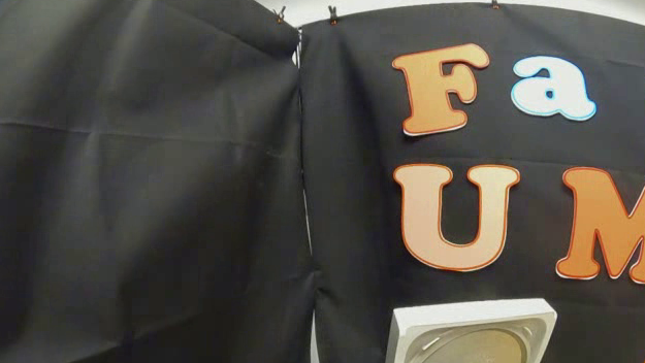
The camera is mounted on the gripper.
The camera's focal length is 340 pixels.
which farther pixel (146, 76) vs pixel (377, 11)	pixel (377, 11)
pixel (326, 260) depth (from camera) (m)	0.927
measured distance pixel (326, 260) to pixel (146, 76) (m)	0.730
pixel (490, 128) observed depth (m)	0.791
